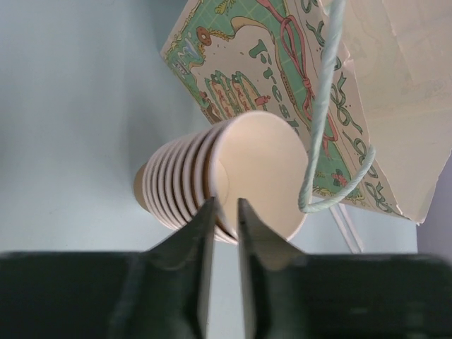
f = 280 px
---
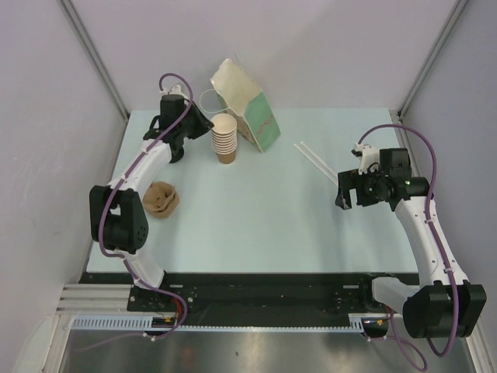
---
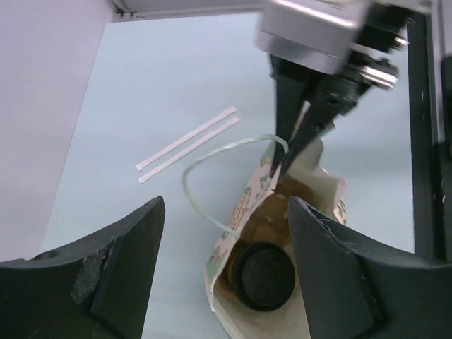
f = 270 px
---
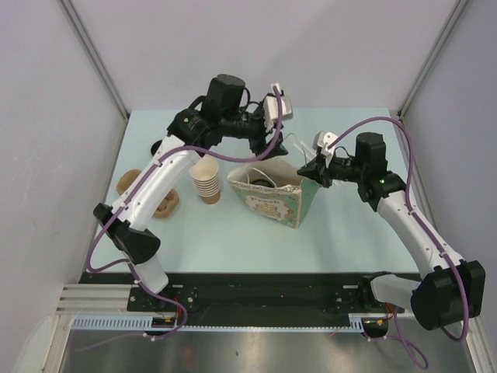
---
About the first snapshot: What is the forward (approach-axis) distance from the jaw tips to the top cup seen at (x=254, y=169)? Approximately 6.2 cm
